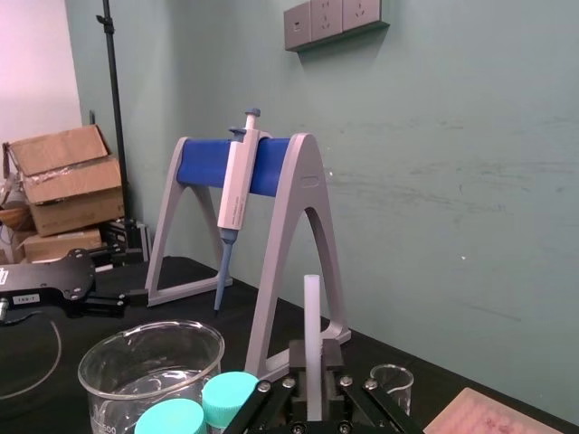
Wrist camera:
**What's the camera depth reading for the point at [431, 185]? Reply in plain English.**
The depth is 26.2 inches.

**What's the camera depth reading for the point at [4, 128]? Reply in plain English.**
The depth is 78.8 inches.

**What's the camera depth reading for the point at [364, 93]? Reply in plain English.**
The depth is 29.1 inches.

**What's the camera depth reading for the point at [538, 272]? Reply in plain English.**
The depth is 22.1 inches.

